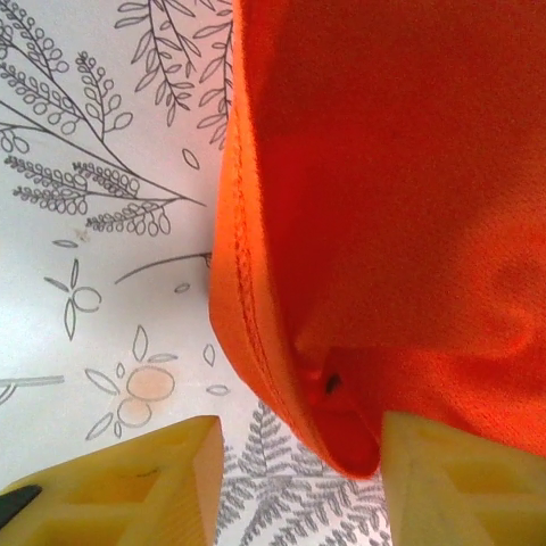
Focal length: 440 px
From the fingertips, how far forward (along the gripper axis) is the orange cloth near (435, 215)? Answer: 5.0 centimeters
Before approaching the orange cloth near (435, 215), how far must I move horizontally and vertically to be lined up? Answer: right: 3.8 centimeters, up: 3.2 centimeters
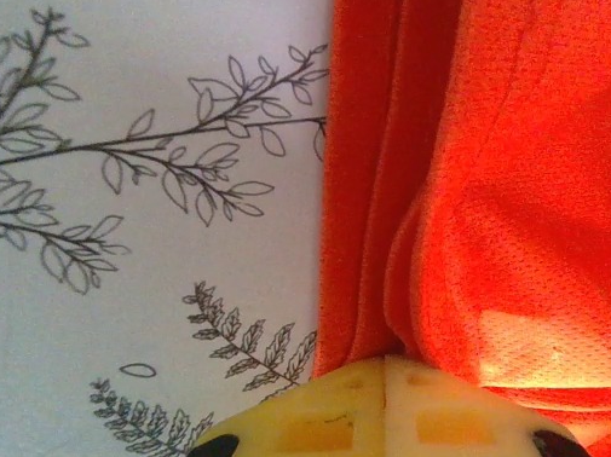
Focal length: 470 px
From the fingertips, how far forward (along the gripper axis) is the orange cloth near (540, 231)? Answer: 1.0 centimeters
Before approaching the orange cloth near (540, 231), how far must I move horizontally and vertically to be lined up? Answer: right: 2.9 centimeters, up: 2.9 centimeters
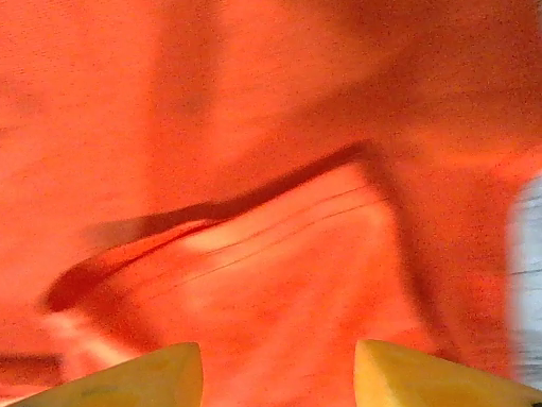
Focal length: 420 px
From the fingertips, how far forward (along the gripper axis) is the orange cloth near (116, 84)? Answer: 9.8 centimeters
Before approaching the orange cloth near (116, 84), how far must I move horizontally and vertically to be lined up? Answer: left: 6.3 centimeters, up: 4.5 centimeters
